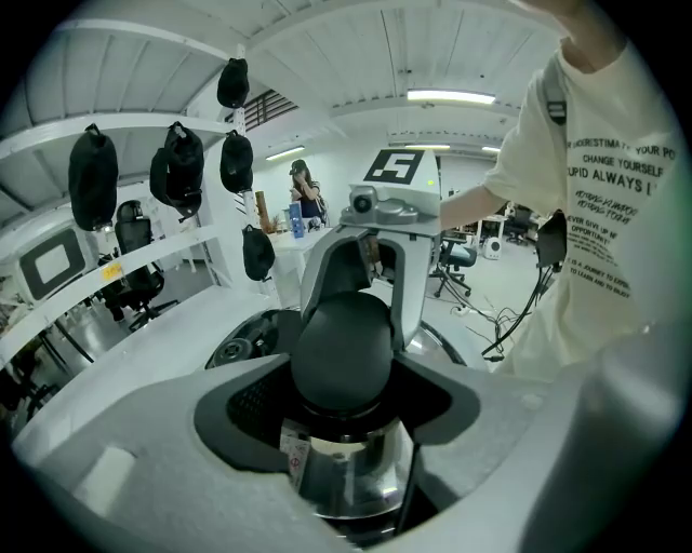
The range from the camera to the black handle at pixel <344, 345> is 95 millimetres.
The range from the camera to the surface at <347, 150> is 3675 millimetres.
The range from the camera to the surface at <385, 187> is 136 millimetres.
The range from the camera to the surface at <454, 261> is 1538 millimetres.
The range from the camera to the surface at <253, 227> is 668 millimetres.
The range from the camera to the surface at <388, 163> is 141 millimetres.
